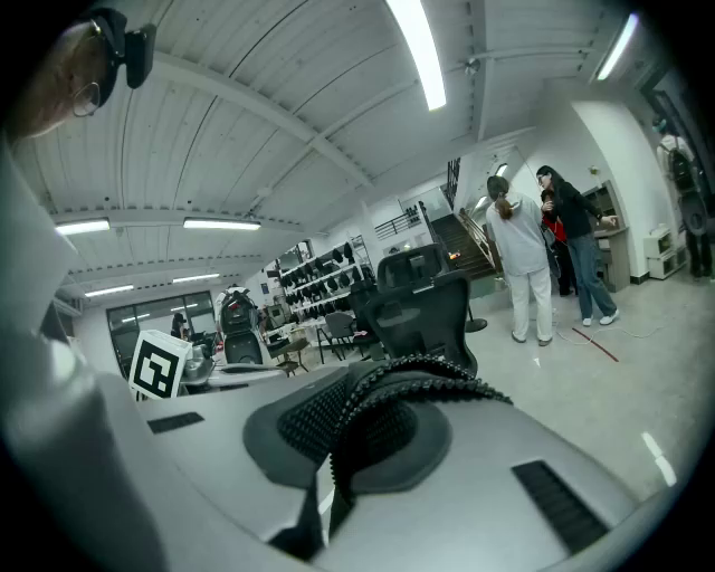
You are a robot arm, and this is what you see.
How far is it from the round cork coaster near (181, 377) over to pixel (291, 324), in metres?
There isn't a round cork coaster in this view.

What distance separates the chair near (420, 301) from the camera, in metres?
0.73 metres.

